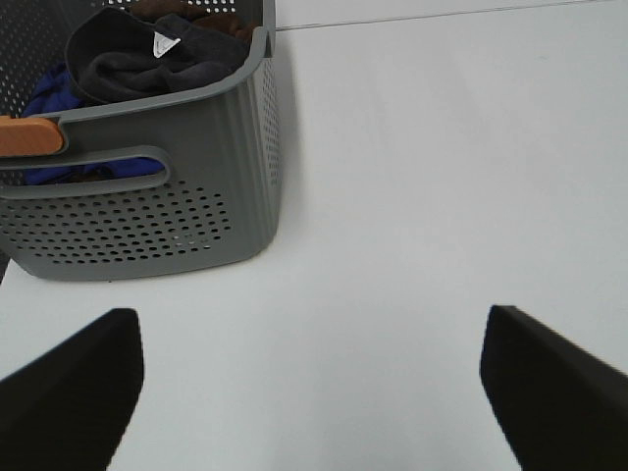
the surface at (581, 176) depth beyond the grey perforated basket at pixel (212, 210): 11.9cm
less depth (the surface at (154, 142) vs the dark towel at pixel (123, 71)): the surface at (154, 142)
the surface at (78, 248) z-depth: 39.1cm
the surface at (457, 62) range from camera: 62.9cm
farther from viewpoint the surface at (247, 226) vs the surface at (60, 55): the surface at (60, 55)
sensor-to-surface at (319, 115) distance: 57.4cm
estimated 3D distance, the surface at (78, 248) to the surface at (457, 62): 49.7cm
